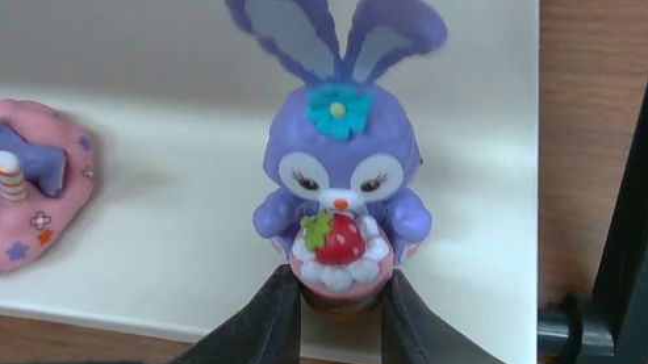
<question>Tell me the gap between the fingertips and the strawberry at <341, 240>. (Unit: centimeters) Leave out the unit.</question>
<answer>3.2</answer>
